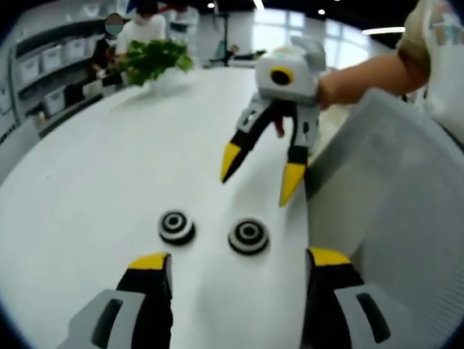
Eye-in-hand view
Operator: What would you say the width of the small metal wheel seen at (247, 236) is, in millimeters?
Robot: 43
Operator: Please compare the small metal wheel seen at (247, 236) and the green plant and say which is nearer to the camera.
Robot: small metal wheel
